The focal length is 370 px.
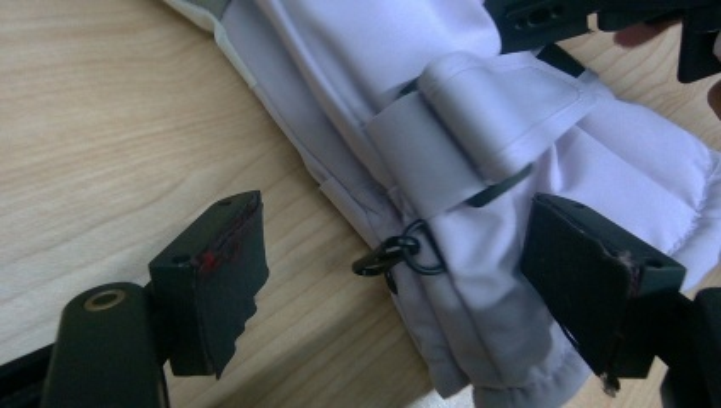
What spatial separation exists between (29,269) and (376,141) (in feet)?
0.31

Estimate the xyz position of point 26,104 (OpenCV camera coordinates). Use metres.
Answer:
(-0.102, -0.031, 0.112)

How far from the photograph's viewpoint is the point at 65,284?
9.5cm

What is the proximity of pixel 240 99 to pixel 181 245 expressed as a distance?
8.2 cm

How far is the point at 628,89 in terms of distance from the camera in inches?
8.64

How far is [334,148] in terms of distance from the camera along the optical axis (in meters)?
0.10

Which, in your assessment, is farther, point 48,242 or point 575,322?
point 48,242

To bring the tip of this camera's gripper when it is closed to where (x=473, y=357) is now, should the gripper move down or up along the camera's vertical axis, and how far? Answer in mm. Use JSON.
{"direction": "down", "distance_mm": 29}

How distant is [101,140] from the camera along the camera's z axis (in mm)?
115

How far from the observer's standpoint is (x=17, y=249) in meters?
0.10

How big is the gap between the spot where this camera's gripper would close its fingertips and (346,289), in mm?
25

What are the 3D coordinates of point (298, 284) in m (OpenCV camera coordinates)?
(-0.019, 0.025, 0.113)

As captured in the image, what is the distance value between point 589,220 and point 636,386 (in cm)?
8.5

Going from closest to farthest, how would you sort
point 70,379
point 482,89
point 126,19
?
point 70,379 → point 482,89 → point 126,19

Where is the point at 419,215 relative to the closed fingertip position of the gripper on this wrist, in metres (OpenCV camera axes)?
(0.004, -0.005, -0.029)

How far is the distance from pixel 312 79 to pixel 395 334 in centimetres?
7.9

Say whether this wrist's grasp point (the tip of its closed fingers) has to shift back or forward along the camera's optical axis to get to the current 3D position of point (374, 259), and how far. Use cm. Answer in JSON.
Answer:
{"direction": "back", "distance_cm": 2.5}

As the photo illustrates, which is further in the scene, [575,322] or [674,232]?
[674,232]

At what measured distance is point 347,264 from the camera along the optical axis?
0.12 meters

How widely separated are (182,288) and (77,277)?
2.18 inches

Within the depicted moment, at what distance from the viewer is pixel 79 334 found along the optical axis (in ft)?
0.19

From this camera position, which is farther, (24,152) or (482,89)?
(24,152)

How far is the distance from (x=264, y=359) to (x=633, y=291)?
88mm

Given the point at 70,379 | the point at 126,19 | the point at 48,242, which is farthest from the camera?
the point at 126,19

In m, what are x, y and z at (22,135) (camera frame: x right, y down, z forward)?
(-0.100, -0.020, 0.108)

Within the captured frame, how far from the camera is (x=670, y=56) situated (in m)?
0.25

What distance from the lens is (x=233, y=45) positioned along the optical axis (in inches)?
4.47
